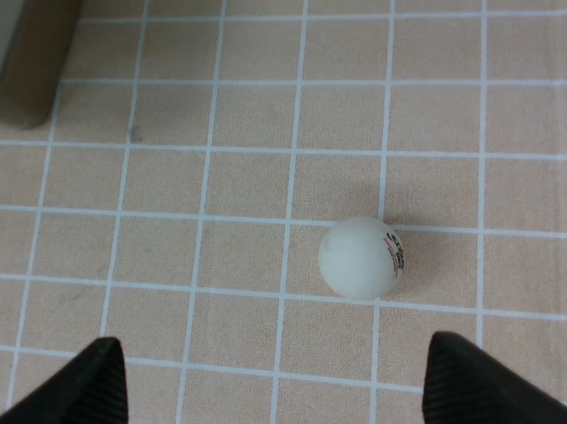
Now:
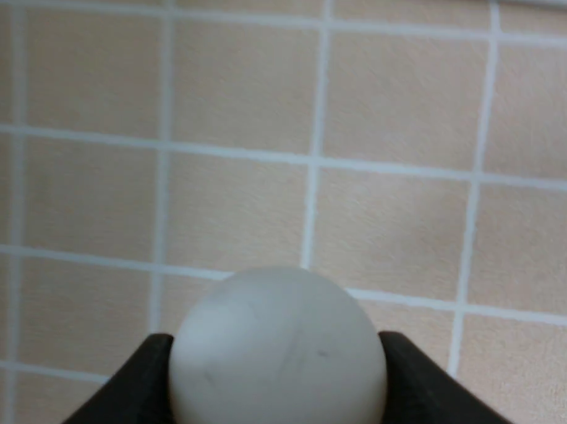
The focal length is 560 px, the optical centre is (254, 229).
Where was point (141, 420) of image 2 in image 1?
on the gripper
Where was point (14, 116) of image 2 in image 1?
out of view
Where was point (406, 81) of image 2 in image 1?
out of view
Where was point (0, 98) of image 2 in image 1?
out of view
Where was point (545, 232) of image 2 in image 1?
out of view
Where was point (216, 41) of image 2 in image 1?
out of view
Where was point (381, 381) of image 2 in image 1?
on the gripper
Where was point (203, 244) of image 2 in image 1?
out of view
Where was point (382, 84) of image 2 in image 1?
out of view
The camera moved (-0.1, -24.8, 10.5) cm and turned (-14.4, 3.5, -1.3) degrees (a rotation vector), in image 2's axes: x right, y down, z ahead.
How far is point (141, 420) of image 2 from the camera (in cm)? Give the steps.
Match in image 1: it moves with the camera, so can't triangulate
Depth by eye ≈ 8.8 cm
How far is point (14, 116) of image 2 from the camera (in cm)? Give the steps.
Match in image 1: out of view, so can't triangulate
Depth by eye ≈ 17.0 cm
